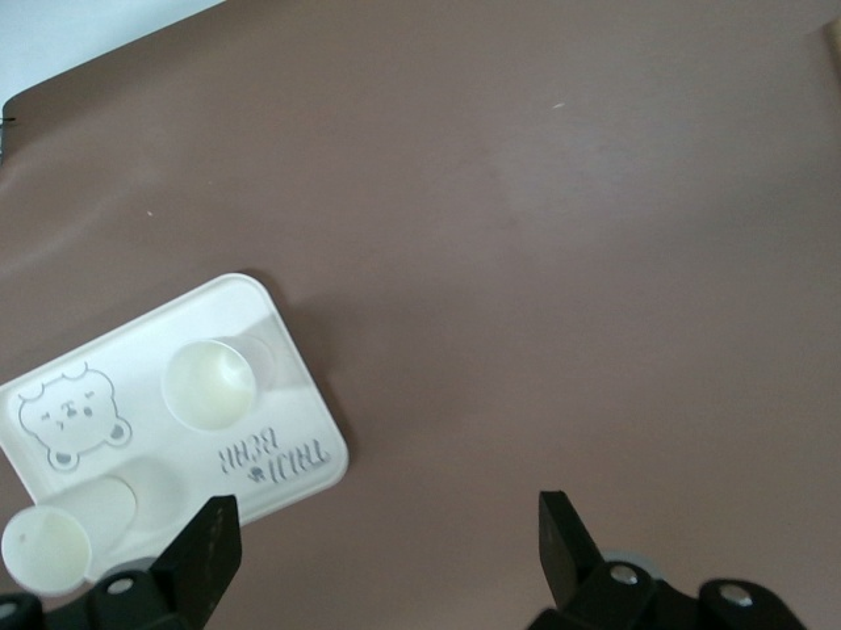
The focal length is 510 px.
Say how far the tool tip is from the cup at 54,538. Roughly is fine. Say it as you would aloud. -> forty centimetres
